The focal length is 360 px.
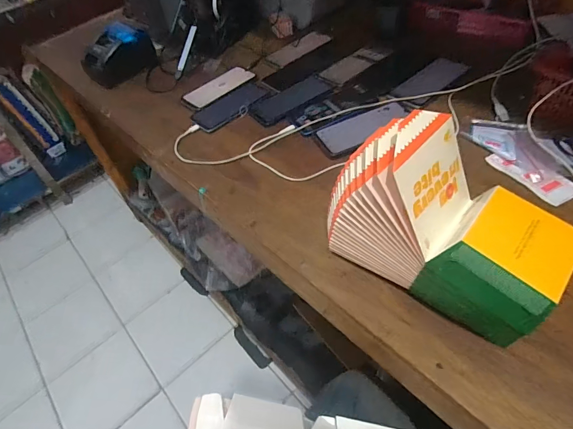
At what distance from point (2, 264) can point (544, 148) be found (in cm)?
198.3

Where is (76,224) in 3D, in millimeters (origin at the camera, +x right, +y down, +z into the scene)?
(-1065, 52, 1764)

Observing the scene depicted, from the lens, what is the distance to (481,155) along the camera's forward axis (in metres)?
0.57

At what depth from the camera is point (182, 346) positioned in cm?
142.9

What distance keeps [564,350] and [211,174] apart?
0.51 metres

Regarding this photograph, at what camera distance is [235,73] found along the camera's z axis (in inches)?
32.34

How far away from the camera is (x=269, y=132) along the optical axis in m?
0.67

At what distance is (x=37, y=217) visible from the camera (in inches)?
69.86

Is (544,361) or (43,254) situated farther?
(43,254)

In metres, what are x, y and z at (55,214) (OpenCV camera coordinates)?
(-1.199, 0.001, 1.798)

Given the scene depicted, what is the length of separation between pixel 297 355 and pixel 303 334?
0.06m

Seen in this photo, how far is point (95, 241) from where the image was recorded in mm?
1664

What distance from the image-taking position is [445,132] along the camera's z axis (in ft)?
1.21

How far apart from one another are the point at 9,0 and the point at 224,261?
138.2 centimetres

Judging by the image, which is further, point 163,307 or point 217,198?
point 163,307

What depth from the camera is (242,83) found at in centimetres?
79.2

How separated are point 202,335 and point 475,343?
126.9cm

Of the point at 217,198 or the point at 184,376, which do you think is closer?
the point at 217,198

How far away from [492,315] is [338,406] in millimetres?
280

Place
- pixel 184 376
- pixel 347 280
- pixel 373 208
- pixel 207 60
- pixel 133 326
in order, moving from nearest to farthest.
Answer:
1. pixel 373 208
2. pixel 347 280
3. pixel 207 60
4. pixel 184 376
5. pixel 133 326

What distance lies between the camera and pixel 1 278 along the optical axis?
150.8cm

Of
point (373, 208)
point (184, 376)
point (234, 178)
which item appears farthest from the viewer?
point (184, 376)

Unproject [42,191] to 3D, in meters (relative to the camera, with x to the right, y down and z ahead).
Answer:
(-1.279, -0.121, 1.818)
